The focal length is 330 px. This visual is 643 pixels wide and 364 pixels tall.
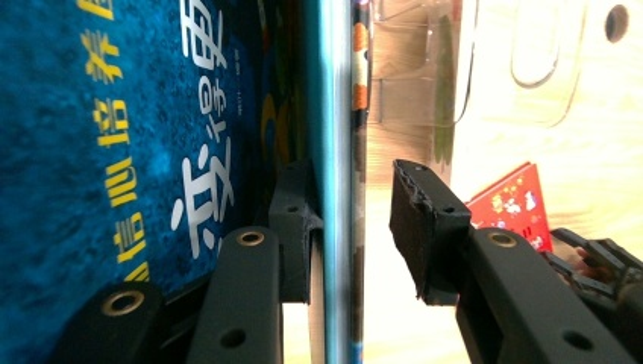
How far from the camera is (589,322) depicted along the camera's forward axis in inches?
1.98

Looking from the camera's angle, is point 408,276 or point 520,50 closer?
point 520,50

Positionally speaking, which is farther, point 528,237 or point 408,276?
point 528,237

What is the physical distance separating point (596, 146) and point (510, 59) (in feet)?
1.064

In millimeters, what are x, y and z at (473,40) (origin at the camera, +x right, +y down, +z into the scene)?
(107, -99, 229)

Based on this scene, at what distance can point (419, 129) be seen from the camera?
1.229 ft

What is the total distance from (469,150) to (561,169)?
0.178 meters

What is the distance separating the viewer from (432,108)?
27.0 cm

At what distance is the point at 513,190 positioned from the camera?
0.431m

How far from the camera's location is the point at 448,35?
0.251 metres

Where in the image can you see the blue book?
(114, 152)

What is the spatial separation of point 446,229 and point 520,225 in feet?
1.468

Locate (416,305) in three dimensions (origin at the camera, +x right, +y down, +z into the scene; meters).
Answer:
(0.124, 0.162, 0.429)

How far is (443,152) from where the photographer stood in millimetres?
283

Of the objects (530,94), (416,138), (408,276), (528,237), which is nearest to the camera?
(530,94)

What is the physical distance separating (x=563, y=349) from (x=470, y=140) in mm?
393

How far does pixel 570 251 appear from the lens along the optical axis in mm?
506

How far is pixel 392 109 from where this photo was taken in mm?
330
